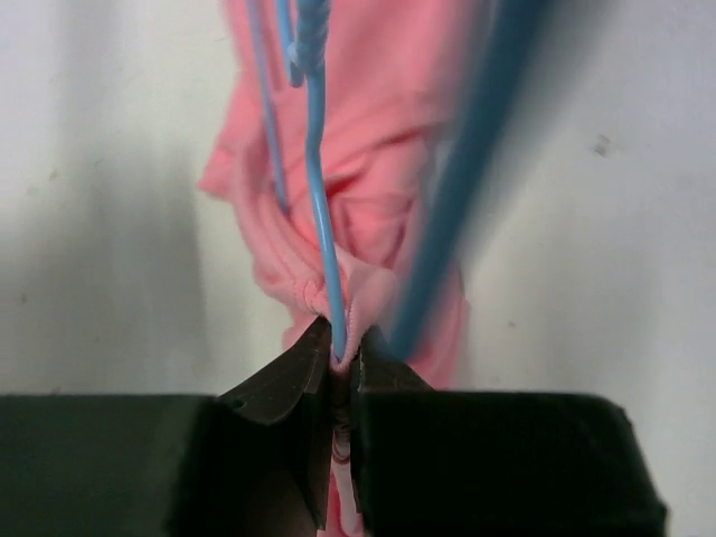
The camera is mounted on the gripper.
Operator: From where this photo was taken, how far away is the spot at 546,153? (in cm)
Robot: 22.2
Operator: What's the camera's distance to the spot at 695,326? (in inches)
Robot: 8.2
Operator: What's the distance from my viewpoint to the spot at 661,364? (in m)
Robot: 0.215
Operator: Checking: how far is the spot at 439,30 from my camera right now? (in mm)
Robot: 215
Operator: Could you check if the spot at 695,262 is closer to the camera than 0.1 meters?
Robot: No
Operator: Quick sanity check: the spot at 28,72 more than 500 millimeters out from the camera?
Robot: No
